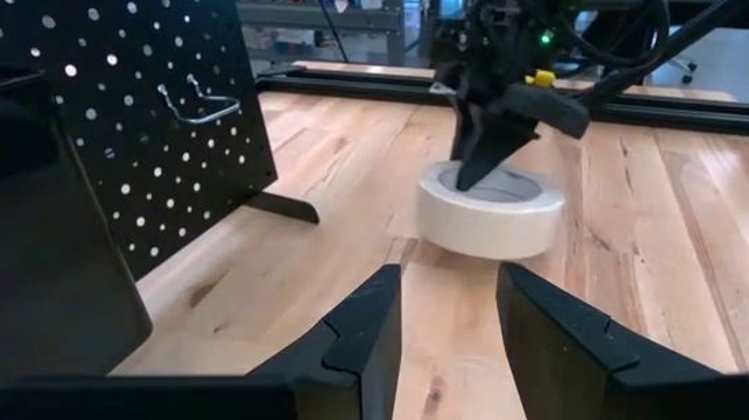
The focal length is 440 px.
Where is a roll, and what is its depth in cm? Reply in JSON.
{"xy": [494, 207], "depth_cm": 30.2}
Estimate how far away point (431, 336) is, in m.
0.29
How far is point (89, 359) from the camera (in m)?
0.21
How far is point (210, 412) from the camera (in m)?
0.04
